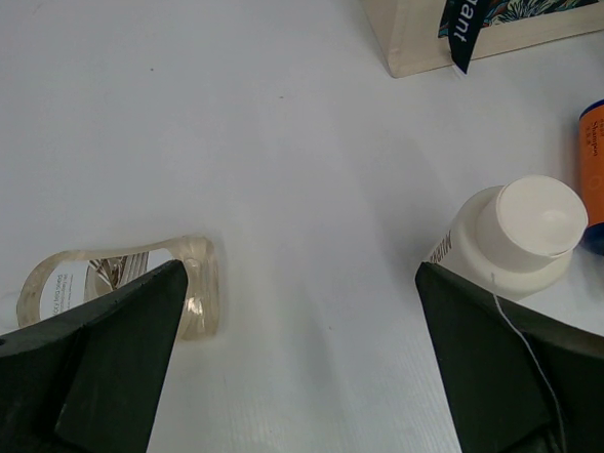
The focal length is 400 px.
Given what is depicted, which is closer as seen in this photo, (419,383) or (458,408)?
(458,408)

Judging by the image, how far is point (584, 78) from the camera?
1.357ft

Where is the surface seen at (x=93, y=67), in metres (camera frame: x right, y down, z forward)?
(-0.248, -0.190, 0.475)

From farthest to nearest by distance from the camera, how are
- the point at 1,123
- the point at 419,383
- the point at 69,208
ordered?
the point at 1,123, the point at 69,208, the point at 419,383

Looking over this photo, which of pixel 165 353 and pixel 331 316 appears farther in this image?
pixel 331 316

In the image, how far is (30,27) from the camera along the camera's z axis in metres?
0.509

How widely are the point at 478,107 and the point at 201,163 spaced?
0.295 metres

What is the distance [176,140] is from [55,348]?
379 mm

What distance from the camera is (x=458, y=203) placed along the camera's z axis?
37.5cm

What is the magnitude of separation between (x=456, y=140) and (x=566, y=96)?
5.13 inches

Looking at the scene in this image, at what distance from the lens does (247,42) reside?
0.469 metres

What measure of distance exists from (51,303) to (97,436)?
0.276 m

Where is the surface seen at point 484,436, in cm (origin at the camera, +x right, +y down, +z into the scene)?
(4.5, 5.1, 9.6)

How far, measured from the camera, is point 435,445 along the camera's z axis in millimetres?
305

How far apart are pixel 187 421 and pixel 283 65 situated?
37.2cm

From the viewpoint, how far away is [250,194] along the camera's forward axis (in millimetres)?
396

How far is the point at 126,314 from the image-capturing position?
10.3cm

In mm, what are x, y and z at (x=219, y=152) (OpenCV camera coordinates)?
(-85, -77, 417)

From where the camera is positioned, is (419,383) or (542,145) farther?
(542,145)

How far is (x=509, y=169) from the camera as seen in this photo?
15.08 inches

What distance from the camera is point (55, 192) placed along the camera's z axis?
416 millimetres

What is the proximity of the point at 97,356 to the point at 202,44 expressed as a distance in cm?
46.2

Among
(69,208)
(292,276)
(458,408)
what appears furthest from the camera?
(69,208)
